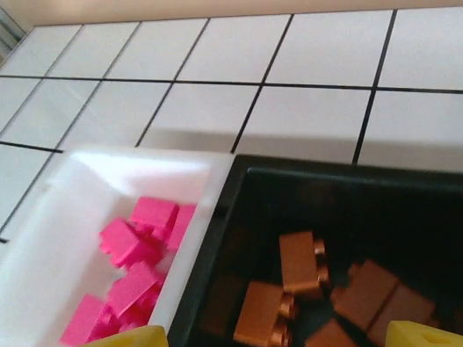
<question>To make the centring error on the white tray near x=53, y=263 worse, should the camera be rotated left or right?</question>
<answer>right</answer>
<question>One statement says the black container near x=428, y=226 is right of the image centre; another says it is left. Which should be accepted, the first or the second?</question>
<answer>the first</answer>
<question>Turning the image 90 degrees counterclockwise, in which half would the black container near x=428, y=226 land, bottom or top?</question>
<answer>top</answer>
